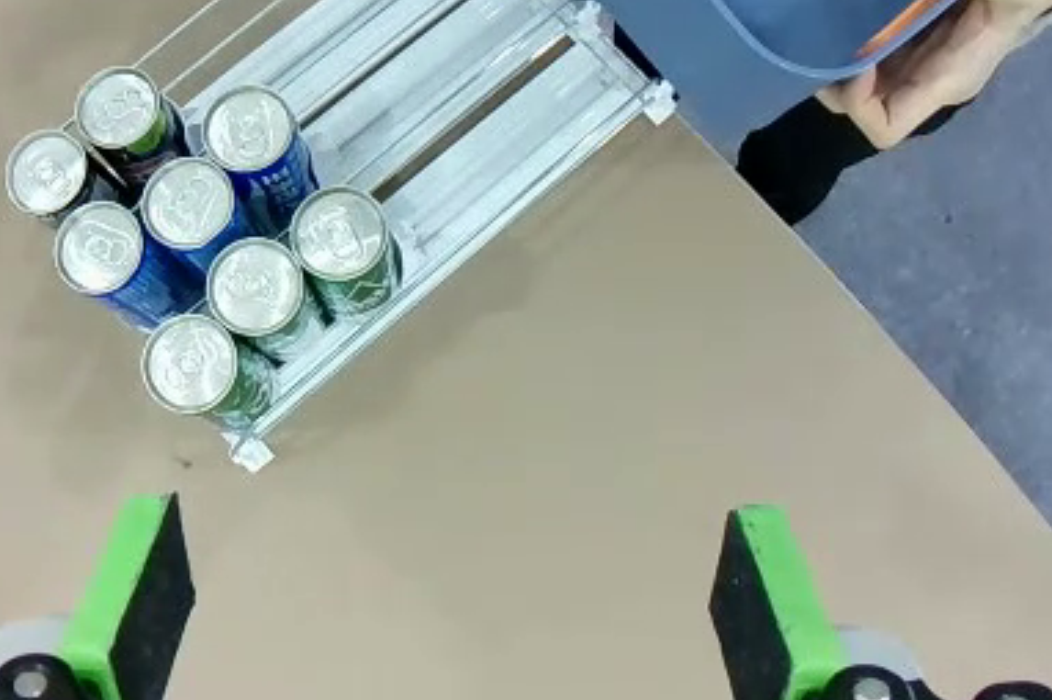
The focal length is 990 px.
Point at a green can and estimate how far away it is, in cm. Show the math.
Pixel: (342, 243)
Edge pixels: (306, 270), (388, 229)
Size in pixels = sqrt((388 - 306)^2 + (270 - 229)^2) = 92 px
Real size: about 4.7 cm
Distance = focal length * real size / size in pixels = 990 * 4.7 / 92 = 50.6 cm
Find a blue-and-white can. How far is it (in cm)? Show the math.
Pixel: (257, 141)
Edge pixels: (232, 179), (297, 127)
Size in pixels = sqrt((297 - 232)^2 + (179 - 127)^2) = 83 px
Real size: about 4.5 cm
Distance = focal length * real size / size in pixels = 990 * 4.5 / 83 = 53.7 cm
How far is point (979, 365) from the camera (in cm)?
156.0
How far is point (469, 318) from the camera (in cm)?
64.9
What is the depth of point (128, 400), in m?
0.638
